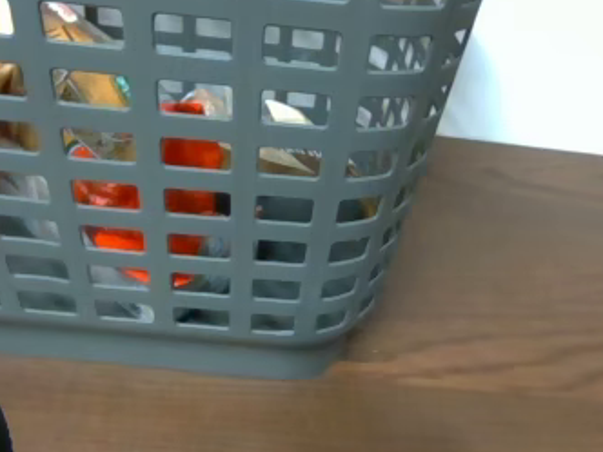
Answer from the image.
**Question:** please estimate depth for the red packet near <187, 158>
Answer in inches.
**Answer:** It's about 9.4 inches away.

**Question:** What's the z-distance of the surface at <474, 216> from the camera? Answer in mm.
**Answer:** Somewhere near 485 millimeters.

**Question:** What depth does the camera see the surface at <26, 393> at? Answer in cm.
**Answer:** Roughly 30.0 centimeters from the viewpoint.

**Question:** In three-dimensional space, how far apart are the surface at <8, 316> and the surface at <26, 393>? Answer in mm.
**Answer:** About 40 millimeters.

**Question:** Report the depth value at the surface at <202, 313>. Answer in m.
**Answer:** The surface at <202, 313> sits about 0.301 meters away.

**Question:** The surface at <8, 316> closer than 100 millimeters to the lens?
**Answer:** No

